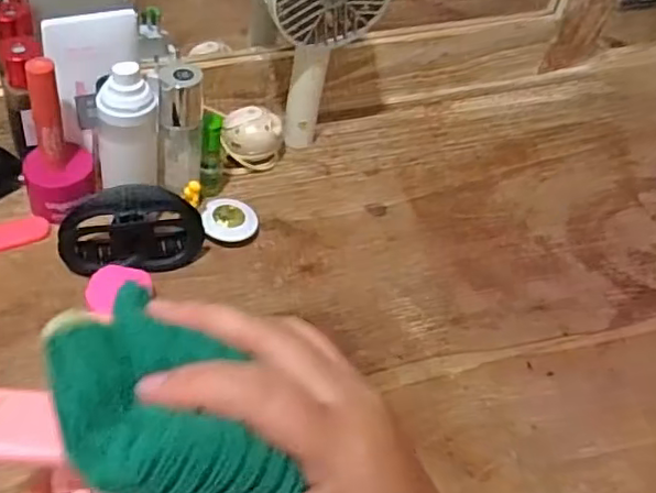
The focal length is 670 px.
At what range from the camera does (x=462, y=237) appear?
0.548 metres

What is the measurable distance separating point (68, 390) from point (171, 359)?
3.7 cm

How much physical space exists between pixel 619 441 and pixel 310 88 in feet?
1.064

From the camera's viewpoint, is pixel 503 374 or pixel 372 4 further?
pixel 372 4

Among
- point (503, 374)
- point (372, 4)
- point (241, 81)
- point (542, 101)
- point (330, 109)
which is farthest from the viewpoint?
point (542, 101)

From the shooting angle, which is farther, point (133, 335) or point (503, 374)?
point (503, 374)

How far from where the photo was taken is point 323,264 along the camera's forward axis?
19.77 inches

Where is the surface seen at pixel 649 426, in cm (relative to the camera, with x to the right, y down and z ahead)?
(19.4, 10.9, 46.1)

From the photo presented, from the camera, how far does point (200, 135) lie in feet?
1.576

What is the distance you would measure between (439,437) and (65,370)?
0.265 m

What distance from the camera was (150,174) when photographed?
474 millimetres

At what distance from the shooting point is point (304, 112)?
0.563 meters

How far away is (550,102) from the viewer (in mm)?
711

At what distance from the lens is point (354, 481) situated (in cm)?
23.2

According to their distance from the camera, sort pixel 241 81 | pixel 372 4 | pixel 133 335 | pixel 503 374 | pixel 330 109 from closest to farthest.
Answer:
pixel 133 335, pixel 503 374, pixel 372 4, pixel 241 81, pixel 330 109

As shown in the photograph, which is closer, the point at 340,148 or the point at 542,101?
the point at 340,148

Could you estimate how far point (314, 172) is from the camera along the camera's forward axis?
0.578 metres

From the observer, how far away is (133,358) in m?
0.229

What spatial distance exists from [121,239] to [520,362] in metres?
0.280

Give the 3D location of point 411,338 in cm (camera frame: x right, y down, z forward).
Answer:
(5.3, 6.1, 47.2)

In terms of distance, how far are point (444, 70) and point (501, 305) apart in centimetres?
27.4

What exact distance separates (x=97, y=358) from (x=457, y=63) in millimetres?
543

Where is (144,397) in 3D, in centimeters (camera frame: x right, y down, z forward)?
(-6.2, 5.1, 22.3)
